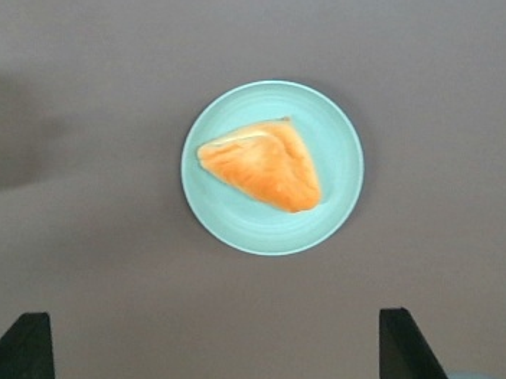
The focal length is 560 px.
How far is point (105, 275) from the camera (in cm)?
65.6
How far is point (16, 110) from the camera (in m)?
0.625
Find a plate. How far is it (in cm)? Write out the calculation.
Location: (244, 222)
Edges: (182, 167), (362, 167)
Size in pixels = 362 - 182 = 180 px
Actual size: about 20.1 cm
Depth = focal length * actual size / size in pixels = 560 * 20.1 / 180 = 62.5 cm
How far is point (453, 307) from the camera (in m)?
0.660
